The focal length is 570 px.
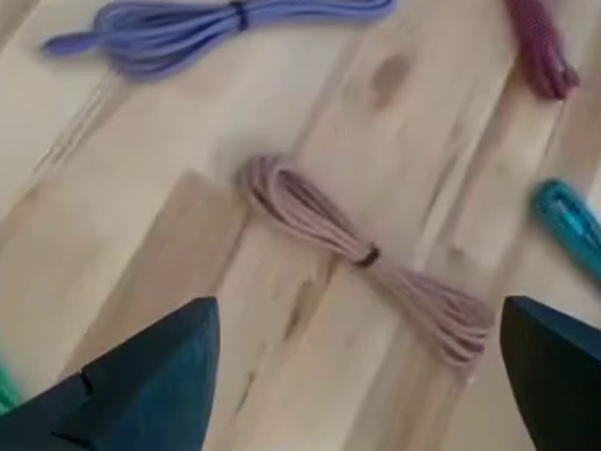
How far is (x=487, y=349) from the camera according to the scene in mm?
320

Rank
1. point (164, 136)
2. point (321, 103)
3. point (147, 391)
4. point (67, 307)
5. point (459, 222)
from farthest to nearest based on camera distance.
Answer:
point (459, 222) > point (321, 103) > point (164, 136) > point (67, 307) > point (147, 391)

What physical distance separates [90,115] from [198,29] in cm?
6.2

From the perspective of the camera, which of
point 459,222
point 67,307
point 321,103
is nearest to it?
point 67,307

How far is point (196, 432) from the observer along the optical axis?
92 mm

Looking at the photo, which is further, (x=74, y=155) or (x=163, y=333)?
(x=74, y=155)

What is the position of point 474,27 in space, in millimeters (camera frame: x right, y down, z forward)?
(104, -118, 333)

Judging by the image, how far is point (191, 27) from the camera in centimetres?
25.8

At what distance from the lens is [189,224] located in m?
0.26

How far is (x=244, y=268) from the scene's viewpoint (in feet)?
0.89

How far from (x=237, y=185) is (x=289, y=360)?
87 mm

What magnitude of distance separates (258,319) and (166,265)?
0.05 m

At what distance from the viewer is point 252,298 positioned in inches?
10.67

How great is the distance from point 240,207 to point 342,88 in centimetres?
8.4

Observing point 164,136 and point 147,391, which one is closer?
point 147,391

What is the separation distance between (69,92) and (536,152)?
0.862ft

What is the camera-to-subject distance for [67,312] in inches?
9.47

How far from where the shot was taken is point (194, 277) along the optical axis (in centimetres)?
26.1

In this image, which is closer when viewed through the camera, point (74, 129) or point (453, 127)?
point (74, 129)

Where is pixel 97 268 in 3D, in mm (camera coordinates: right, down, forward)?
(-87, 18, 246)

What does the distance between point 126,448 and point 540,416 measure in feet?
0.21

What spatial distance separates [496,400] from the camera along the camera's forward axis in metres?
0.32

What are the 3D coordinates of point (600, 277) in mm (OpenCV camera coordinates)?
(184, 32, 344)
